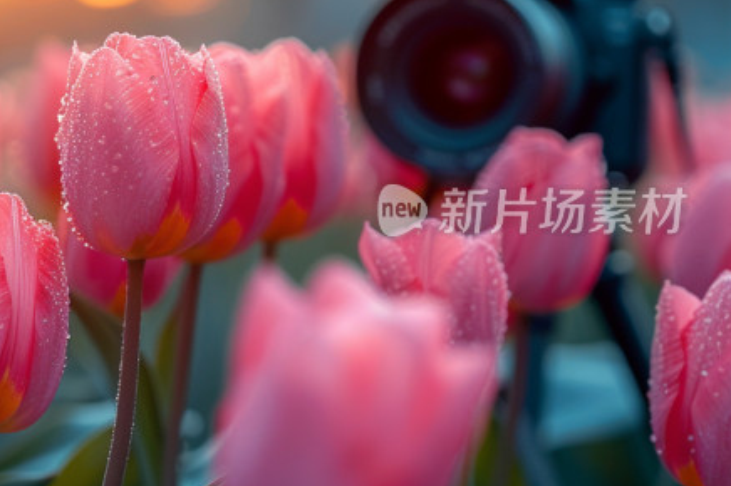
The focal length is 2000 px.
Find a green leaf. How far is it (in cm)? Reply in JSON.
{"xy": [145, 394], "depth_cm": 62.1}
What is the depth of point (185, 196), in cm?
52.1
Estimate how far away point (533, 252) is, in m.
0.636
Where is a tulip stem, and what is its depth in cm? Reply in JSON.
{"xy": [180, 382], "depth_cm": 62.9}
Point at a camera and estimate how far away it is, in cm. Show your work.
Location: (515, 56)
Edge pixels: (357, 82), (673, 32)
Size in the image = sqrt((673 - 357)^2 + (82 - 32)^2) = 320 px
Real size ≈ 13.1 cm
Distance = focal length * real size / size in the image = 2000 * 13.1 / 320 = 81.9 cm
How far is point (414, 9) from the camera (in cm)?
79.9
